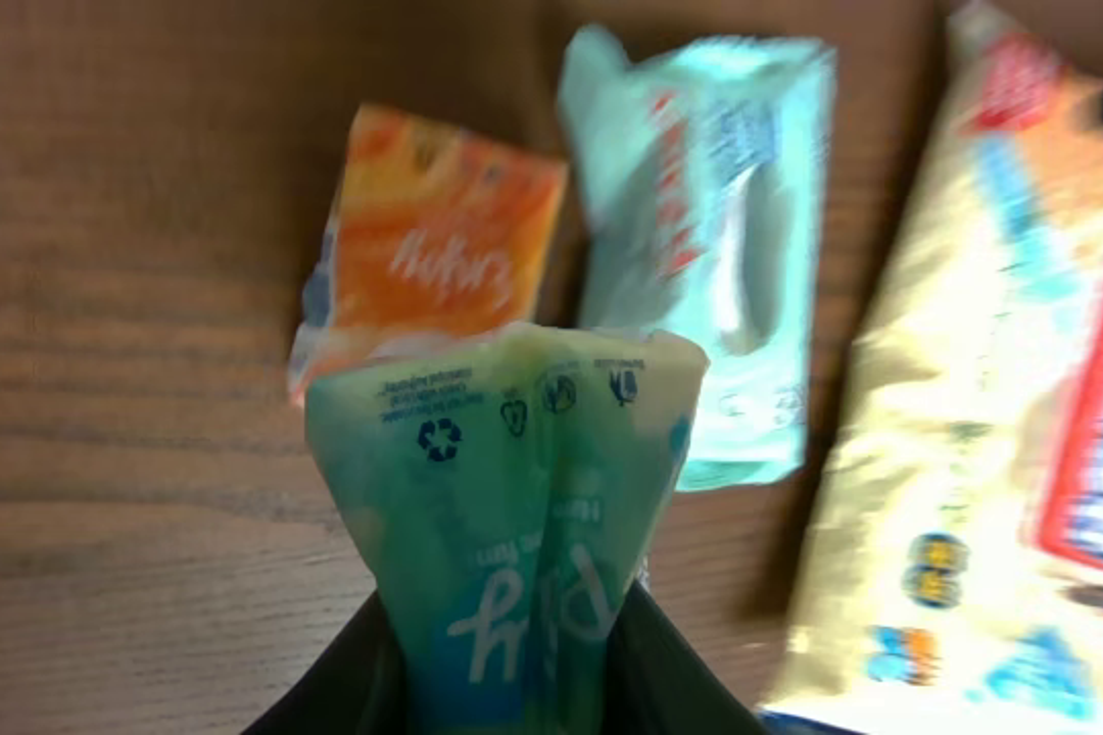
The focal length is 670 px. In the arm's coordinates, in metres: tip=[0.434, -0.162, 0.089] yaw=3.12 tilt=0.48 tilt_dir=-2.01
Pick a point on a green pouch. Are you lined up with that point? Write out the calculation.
Green pouch: pixel (503, 491)
Spot straight below the gripper: (491, 603)
Gap right in the picture ≈ -0.004 m
Gap up in the picture ≈ 0.021 m
Picture right, in the arm's axes = (cos(yaw), sin(yaw)) = (cos(3.12), sin(3.12)) = (-1.000, 0.022)
Picture up, in the arm's axes = (-sin(yaw), cos(yaw)) = (-0.022, -1.000)
Move = gap right · picture right + gap up · picture up = -0.004 · (-1.000, 0.022) + 0.021 · (-0.022, -1.000) = (0.004, -0.021) m
Target = tip + move = (0.434, -0.162) + (0.004, -0.021) = (0.438, -0.183) m
Length of the move = √(0.004² + (-0.021)²) = 0.021 m
Lined up (within 0.02 m)? 0.021 ≥ 0.02, so no
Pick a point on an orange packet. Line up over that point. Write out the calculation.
Orange packet: pixel (438, 258)
Spot straight below the gripper: (491, 603)
Gap right in the picture ≈ -0.001 m
Gap up in the picture ≈ 0.058 m
Picture right, in the arm's axes = (cos(yaw), sin(yaw)) = (cos(3.12), sin(3.12)) = (-1.000, 0.022)
Picture up, in the arm's axes = (-sin(yaw), cos(yaw)) = (-0.022, -1.000)
Move = gap right · picture right + gap up · picture up = -0.001 · (-1.000, 0.022) + 0.058 · (-0.022, -1.000) = (0.000, -0.058) m
Target = tip + move = (0.434, -0.162) + (0.000, -0.058) = (0.434, -0.220) m
Length of the move = √(0.000² + (-0.058)²) = 0.058 m
Already lined up (within 0.02 m)? 0.058 ≥ 0.02, so no
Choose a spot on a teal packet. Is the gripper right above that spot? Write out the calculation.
Teal packet: pixel (717, 225)
Spot straight below the gripper: (491, 603)
Gap right in the picture ≈ 0.062 m
Gap up in the picture ≈ 0.066 m
Picture right, in the arm's axes = (cos(yaw), sin(yaw)) = (cos(3.12), sin(3.12)) = (-1.000, 0.022)
Picture up, in the arm's axes = (-sin(yaw), cos(yaw)) = (-0.022, -1.000)
Move = gap right · picture right + gap up · picture up = 0.062 · (-1.000, 0.022) + 0.066 · (-0.022, -1.000) = (-0.063, -0.065) m
Target = tip + move = (0.434, -0.162) + (-0.063, -0.065) = (0.371, -0.227) m
Length of the move = √((-0.063)² + (-0.065)²) = 0.091 m
Lined up (within 0.02 m)? 0.091 ≥ 0.02, so no
